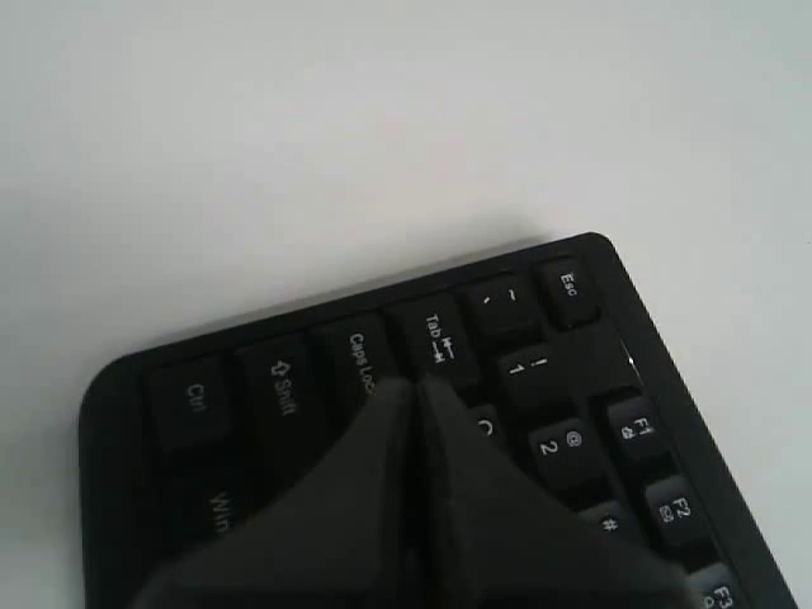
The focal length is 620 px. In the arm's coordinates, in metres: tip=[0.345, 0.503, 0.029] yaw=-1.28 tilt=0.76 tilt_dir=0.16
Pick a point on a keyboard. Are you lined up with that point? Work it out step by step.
Keyboard: pixel (558, 382)
Going straight down, the gripper lands at: (389, 473)
Error right in the image ~ 0.038 m
Error up in the image ~ 0.020 m
Image right, in the arm's axes = (cos(yaw), sin(yaw)) = (cos(-1.28), sin(-1.28)) = (0.287, -0.958)
Image up, in the arm's axes = (-sin(yaw), cos(yaw)) = (0.958, 0.287)
Move = error right * image right + error up * image up = 0.038 * (0.287, -0.958) + 0.020 * (0.958, 0.287) = (0.030, -0.031) m
Target = tip + move = (0.345, 0.503) + (0.030, -0.031) = (0.375, 0.472) m
Distance to move = sqrt(0.030**2 + (-0.031)**2) = 0.043 m
Lined up (within 0.02 m)? 0.043 >= 0.02, so no
